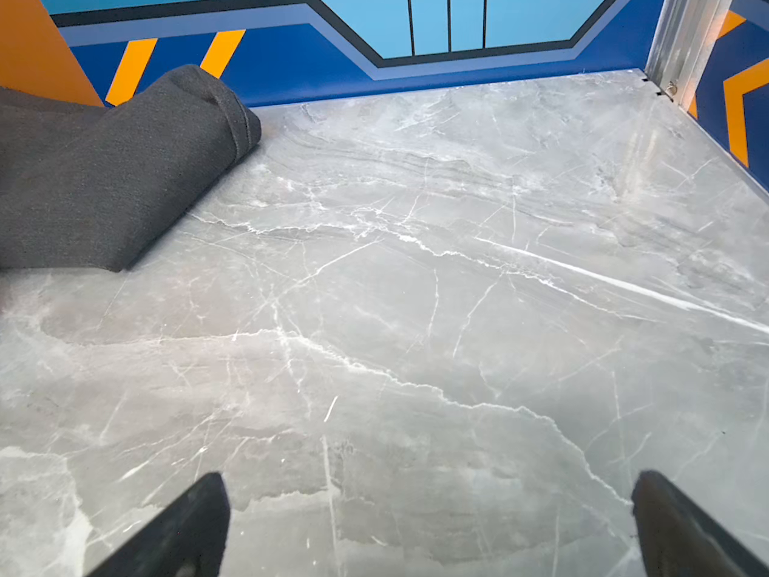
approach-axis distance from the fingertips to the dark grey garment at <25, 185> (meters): 0.208
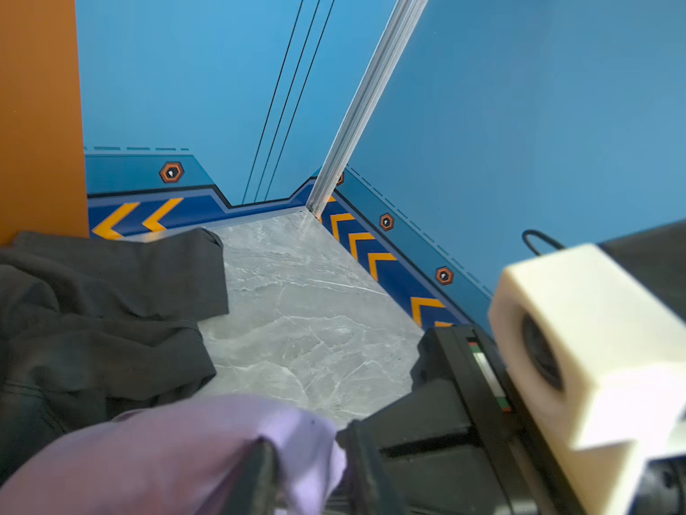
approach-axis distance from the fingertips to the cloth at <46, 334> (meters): 0.219
